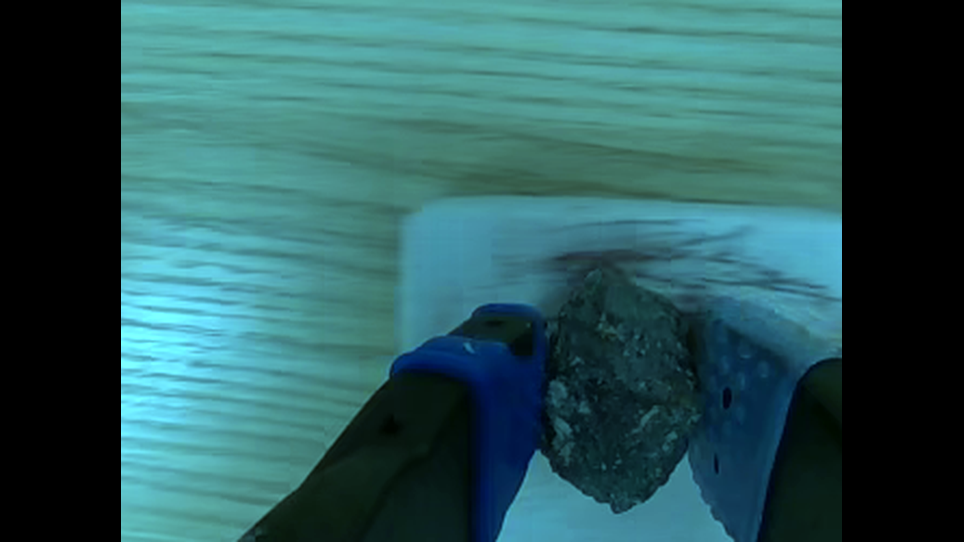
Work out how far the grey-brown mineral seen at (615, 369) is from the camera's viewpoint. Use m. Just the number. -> 0.127
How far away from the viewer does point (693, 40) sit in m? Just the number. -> 0.118
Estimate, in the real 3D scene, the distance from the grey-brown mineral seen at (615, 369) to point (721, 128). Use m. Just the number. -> 0.038
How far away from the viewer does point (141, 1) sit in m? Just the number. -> 0.134
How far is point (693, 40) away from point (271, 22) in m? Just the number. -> 0.062
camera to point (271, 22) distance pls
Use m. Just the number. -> 0.131
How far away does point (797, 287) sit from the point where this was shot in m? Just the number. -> 0.114
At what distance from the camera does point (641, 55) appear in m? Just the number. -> 0.120
